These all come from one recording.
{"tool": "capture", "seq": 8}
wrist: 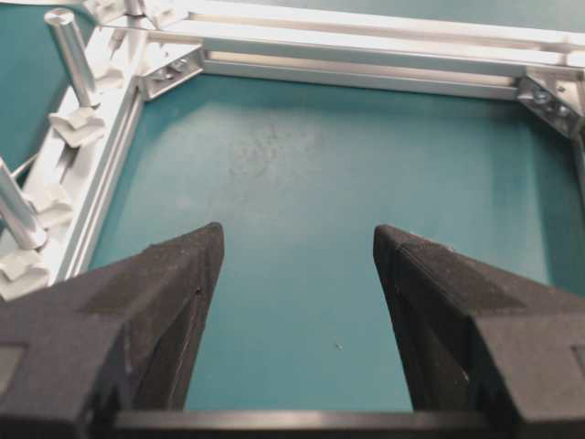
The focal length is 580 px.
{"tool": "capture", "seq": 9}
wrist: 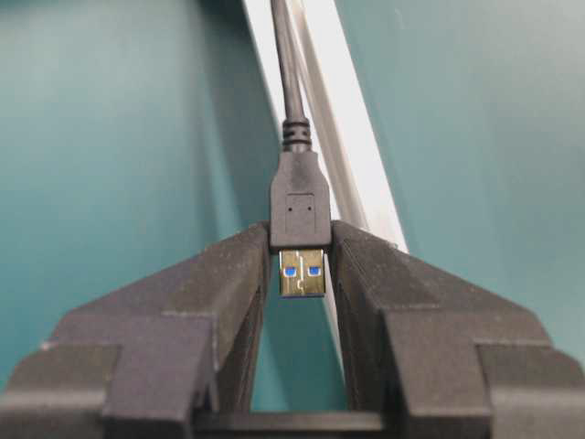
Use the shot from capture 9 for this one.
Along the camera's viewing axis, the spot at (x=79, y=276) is 0.215 m out.
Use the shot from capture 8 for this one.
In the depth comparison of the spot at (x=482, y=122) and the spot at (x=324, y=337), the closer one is the spot at (x=324, y=337).
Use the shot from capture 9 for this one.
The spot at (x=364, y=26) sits 0.230 m from the camera.
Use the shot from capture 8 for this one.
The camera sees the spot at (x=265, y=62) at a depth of 0.333 m.
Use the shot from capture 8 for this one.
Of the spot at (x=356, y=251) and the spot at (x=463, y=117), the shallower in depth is the spot at (x=356, y=251).
